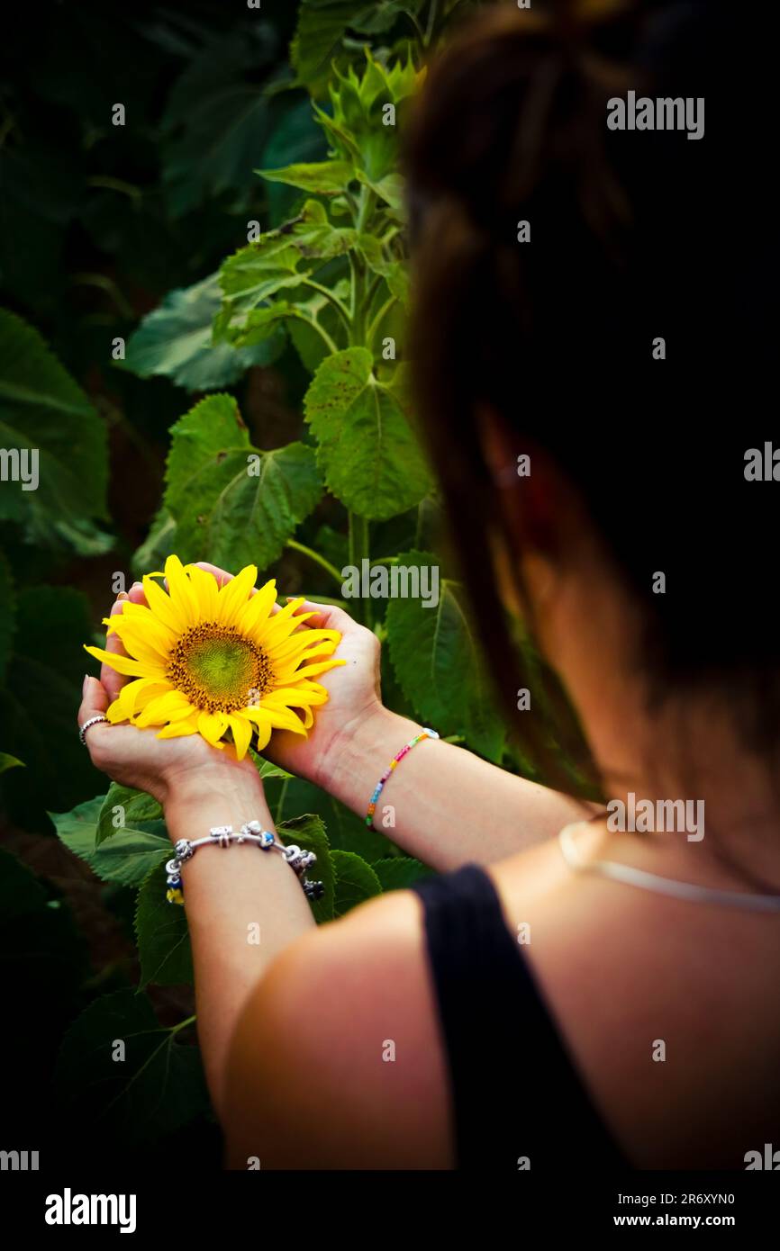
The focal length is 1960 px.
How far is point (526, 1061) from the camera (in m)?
0.733
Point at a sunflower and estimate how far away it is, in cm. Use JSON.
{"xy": [218, 658], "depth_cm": 100.6}
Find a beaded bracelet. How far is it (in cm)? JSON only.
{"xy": [240, 837], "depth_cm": 90.2}
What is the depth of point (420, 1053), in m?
0.740
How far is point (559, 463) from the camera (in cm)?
70.1
